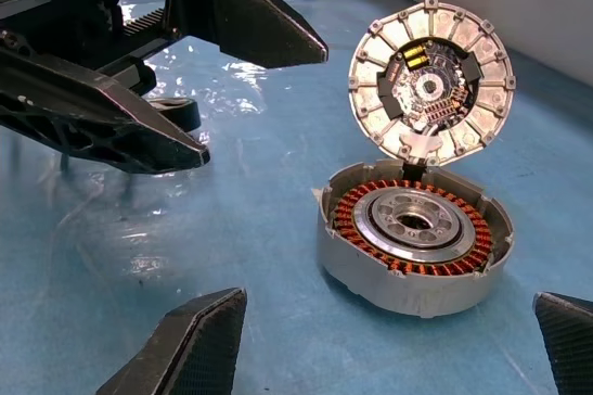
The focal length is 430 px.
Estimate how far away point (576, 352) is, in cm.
8.6
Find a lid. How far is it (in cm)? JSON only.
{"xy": [432, 79], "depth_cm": 23.9}
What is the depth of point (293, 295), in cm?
19.7
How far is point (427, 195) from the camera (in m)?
0.222
